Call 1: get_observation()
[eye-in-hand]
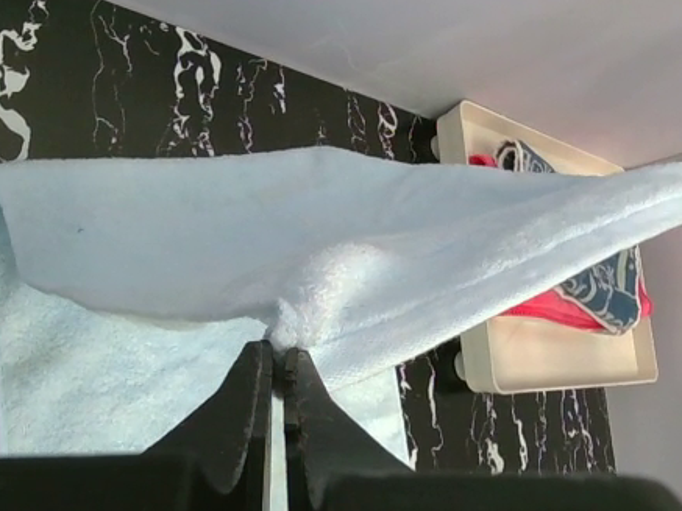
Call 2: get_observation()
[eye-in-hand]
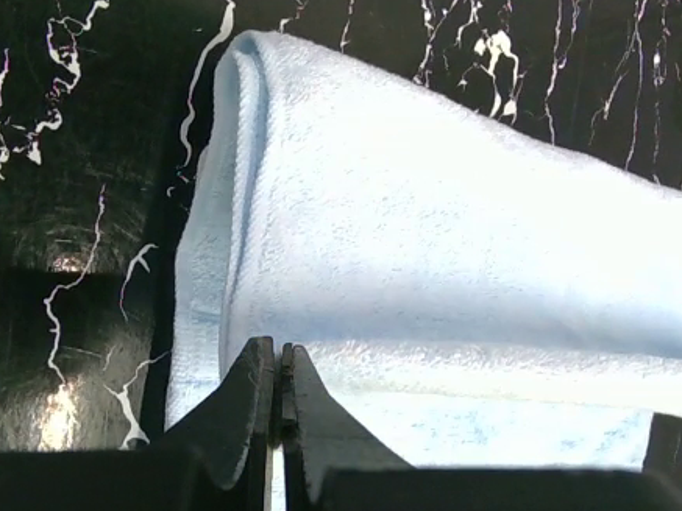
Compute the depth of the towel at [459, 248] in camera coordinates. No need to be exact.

The towel at [459, 248] lies at roughly 9 in from the camera.

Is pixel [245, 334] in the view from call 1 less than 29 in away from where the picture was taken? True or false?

true

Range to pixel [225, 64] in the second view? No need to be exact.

The range from the camera to pixel [225, 64] in the second view is 7 in.

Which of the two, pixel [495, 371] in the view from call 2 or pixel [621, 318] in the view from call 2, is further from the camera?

Depth comparison of pixel [495, 371] in the view from call 2 and pixel [621, 318] in the view from call 2: the farther is pixel [621, 318] in the view from call 2.

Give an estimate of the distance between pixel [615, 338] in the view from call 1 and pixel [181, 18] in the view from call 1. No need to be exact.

As the crow flies, pixel [615, 338] in the view from call 1 to pixel [181, 18] in the view from call 1 is 25 in.

